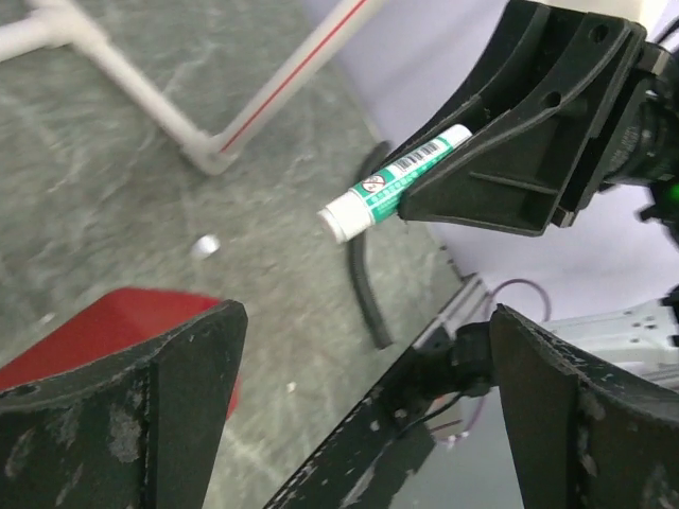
[request] What distance lies between the green-and-white glue stick located at (x=366, y=204) and the tips of the gripper?
A. 5.5cm B. 42.6cm C. 10.9cm D. 21.6cm
[reply] A
